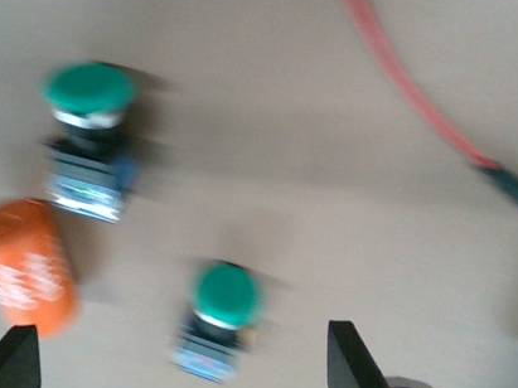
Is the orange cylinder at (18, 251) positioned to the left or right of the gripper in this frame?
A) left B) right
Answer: A
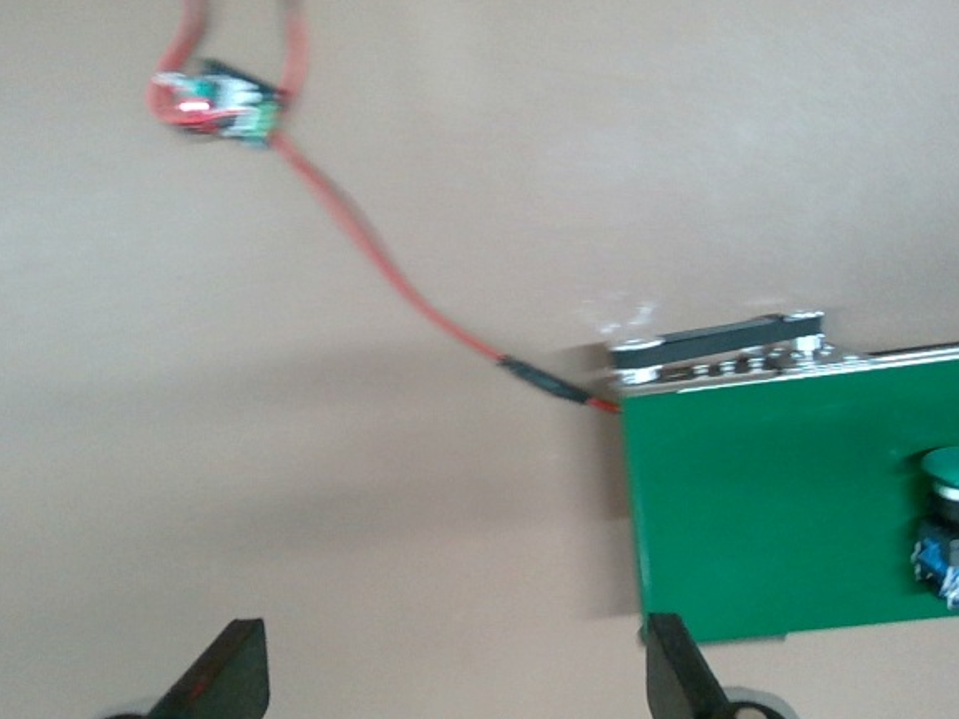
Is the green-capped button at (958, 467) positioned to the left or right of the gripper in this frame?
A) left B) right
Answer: B
